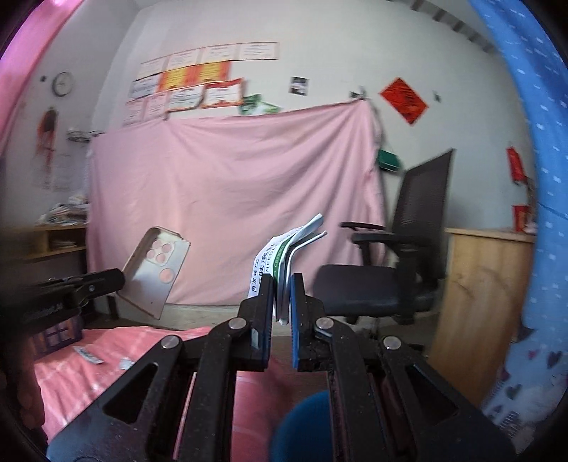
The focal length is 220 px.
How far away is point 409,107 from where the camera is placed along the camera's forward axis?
3.844 ft

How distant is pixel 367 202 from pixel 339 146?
1.155 ft

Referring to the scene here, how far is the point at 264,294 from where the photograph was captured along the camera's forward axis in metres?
0.095

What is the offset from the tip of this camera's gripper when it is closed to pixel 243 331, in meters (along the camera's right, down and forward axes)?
(-0.015, 0.002, -0.056)

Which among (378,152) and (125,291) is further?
(378,152)

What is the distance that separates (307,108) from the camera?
1.139 metres

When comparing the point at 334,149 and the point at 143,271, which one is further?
the point at 334,149

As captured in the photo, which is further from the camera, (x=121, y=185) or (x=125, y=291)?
(x=121, y=185)

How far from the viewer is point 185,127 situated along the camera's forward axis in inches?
44.61

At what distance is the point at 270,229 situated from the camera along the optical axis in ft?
3.779

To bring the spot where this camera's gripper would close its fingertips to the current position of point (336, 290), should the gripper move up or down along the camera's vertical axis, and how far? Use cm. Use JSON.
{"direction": "down", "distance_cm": 17.0}

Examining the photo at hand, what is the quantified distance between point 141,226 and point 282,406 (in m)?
1.218

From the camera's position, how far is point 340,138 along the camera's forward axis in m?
1.141

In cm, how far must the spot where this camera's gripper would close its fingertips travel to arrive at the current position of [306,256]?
103.2

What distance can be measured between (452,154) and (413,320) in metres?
0.522

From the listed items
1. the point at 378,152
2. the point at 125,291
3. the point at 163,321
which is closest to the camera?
the point at 125,291

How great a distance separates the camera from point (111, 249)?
107.4cm

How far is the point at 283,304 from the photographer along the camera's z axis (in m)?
0.108

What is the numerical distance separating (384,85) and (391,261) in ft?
3.921

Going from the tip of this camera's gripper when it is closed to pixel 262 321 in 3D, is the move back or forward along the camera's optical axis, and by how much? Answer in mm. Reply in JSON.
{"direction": "back", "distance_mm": 50}

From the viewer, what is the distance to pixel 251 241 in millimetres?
1153

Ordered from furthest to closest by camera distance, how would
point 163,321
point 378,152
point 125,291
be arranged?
1. point 163,321
2. point 378,152
3. point 125,291

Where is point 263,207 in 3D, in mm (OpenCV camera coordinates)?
(-90, -102, 1156)

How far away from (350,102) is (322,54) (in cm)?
46.1

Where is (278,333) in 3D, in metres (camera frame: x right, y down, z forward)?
(-0.013, 0.654, 1.214)

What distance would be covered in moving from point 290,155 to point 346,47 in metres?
1.037

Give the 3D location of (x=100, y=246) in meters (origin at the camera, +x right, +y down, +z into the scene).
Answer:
(-1.151, 0.130, 1.039)
